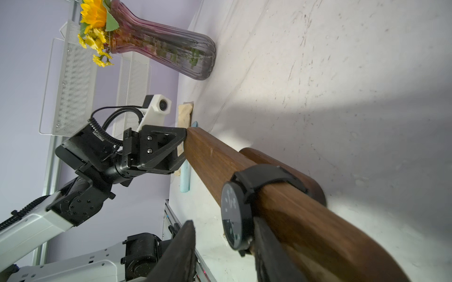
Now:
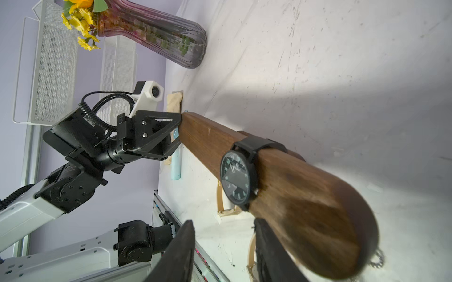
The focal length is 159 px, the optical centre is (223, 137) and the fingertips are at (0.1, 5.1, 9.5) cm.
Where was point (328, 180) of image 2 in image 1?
[352, 239]
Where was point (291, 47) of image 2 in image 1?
[303, 58]
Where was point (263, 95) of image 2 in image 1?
[273, 110]
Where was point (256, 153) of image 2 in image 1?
[256, 191]
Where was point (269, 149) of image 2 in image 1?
[276, 184]
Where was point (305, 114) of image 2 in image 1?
[320, 133]
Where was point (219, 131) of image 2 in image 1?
[221, 154]
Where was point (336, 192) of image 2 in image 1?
[363, 263]
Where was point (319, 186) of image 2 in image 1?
[338, 249]
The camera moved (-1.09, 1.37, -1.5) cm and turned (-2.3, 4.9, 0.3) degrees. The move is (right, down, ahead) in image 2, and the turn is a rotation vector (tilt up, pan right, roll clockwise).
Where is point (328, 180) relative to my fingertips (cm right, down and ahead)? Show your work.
In image 1: (352, 239)
Lens distortion: small
With the camera's turn undone = (352, 239) rotated by (2.3, -4.9, -0.3) degrees = (329, 224)
Shift in y = 224 - 180 = 44 px
Pixels from centre = 224 - 137 = 87 px
Depth = (focal length * move down - pixels from centre * move ahead) / shift = (159 * 1.37 - 87 * (-1.5)) / 44 = (217.83 - (-130.5)) / 44 = 348.33 / 44 = 7.9 cm
Right of the camera ≈ 5.3 cm
Down from the camera ≈ 2.0 cm
From the fingertips = (right, down, depth) - fingertips = (5.3, 2.0, 7.9) - (0.1, 5.1, 9.5) = (5.2, -3.1, -1.6) cm
Between the fingers? no
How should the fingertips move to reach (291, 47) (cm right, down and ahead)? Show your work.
In image 1: (303, 58)
Lens distortion: small
With the camera's turn undone = (303, 58) rotated by (2.3, -4.9, -0.3) degrees = (288, 53)
Shift in y = 53 - 47 = 6 px, too small to triangulate
Depth by eye ≈ 19.9 cm
Right of the camera ≈ 8.6 cm
Down from the camera ≈ -10.5 cm
From the fingertips = (right, down, depth) - fingertips = (8.6, -10.5, 19.9) - (0.1, 5.1, 9.5) = (8.5, -15.6, 10.4) cm
Between the fingers? no
